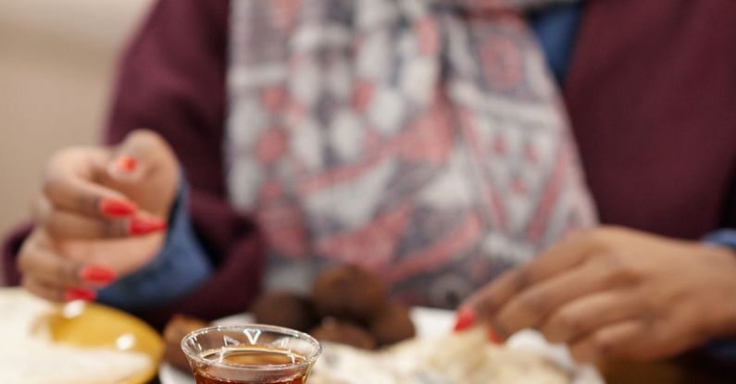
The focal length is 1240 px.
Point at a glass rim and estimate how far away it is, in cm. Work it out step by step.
Location: (261, 328)
Edge pixels: (180, 344), (320, 348)
Apparent span = √((320 − 180)² + (348 − 344)²) = 140 px
True span ≈ 6.3 cm
Depth = focal length × true span ÷ apparent span = 1240 × 6.3 ÷ 140 = 55.8 cm
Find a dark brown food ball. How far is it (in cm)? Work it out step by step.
Location: (349, 293)
Edge pixels: (312, 290), (385, 297)
Apparent span = √((385 − 312)² + (297 − 290)²) = 73 px
True span ≈ 4.8 cm
Depth = focal length × true span ÷ apparent span = 1240 × 4.8 ÷ 73 = 81.5 cm
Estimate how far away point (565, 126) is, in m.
1.007
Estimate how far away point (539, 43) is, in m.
1.049
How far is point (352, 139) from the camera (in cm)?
100.3
